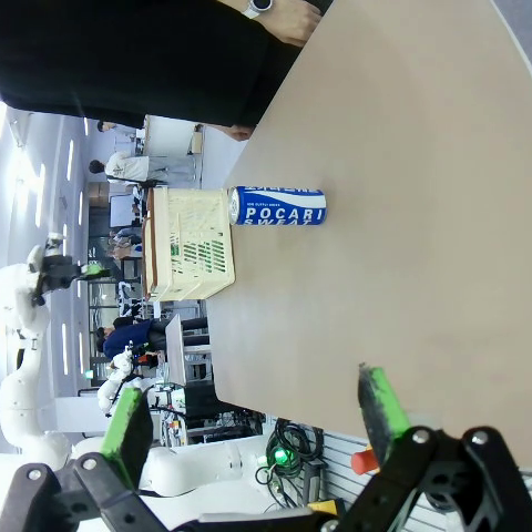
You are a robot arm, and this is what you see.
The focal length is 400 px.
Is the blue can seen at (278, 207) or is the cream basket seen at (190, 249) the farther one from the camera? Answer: the cream basket
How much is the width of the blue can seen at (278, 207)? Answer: 1.9 inches
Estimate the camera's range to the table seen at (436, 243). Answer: 14.6 inches
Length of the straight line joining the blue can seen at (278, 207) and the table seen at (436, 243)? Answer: 8.4 inches
